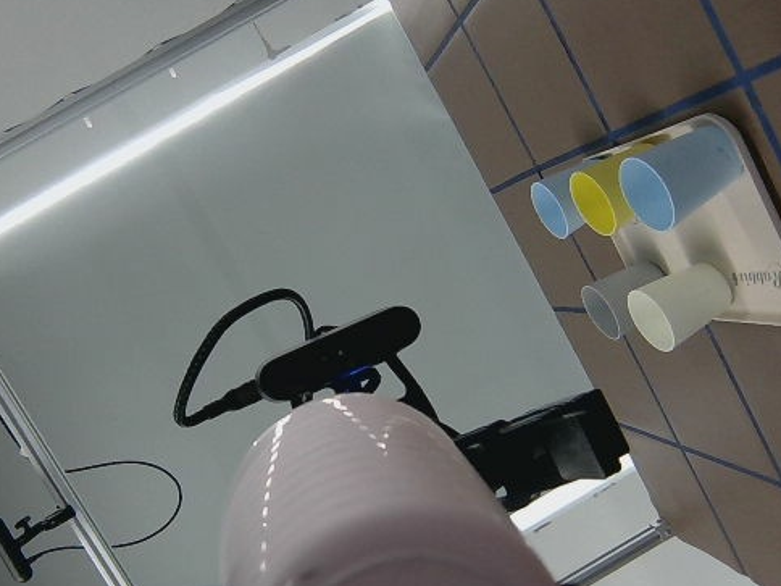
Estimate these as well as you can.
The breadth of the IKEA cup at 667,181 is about 0.063 metres.
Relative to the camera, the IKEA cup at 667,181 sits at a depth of 0.649 metres.
